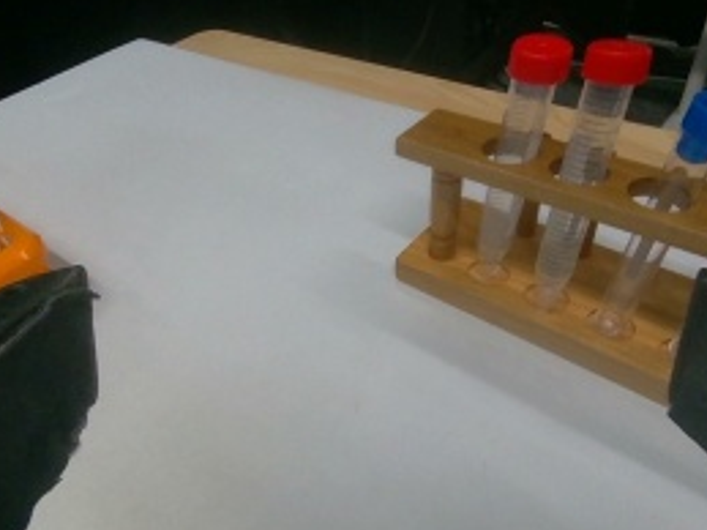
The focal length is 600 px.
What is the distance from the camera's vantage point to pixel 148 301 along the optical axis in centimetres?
31.6

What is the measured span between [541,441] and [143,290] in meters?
0.215

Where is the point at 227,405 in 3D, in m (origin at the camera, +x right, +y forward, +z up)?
(-0.056, 0.262, -0.062)

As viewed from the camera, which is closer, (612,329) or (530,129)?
(530,129)

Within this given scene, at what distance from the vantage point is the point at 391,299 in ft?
1.011

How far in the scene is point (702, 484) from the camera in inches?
8.86

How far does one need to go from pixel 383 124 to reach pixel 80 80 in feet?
1.027

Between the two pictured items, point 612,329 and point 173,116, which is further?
point 173,116

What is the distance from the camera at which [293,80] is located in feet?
1.710

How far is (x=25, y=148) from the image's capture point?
1.501ft

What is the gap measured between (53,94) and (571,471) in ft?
1.733

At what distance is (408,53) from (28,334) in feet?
5.442

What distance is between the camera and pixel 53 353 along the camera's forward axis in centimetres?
7.1

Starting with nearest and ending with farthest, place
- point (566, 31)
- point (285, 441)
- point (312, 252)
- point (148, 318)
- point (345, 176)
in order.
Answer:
point (285, 441) → point (148, 318) → point (312, 252) → point (345, 176) → point (566, 31)

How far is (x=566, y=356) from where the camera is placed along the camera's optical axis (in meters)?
0.271

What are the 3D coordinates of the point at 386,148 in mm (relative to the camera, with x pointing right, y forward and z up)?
(23, 421, 82)

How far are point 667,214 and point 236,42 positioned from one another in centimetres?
55.6

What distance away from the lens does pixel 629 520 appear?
21.7 cm

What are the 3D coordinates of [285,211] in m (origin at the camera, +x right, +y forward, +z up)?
(-0.043, 0.372, 0.034)

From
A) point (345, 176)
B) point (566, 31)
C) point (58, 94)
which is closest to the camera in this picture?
point (345, 176)

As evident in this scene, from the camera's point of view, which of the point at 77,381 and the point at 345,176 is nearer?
the point at 77,381

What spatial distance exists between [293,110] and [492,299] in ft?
0.862

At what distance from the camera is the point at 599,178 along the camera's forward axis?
0.752 ft
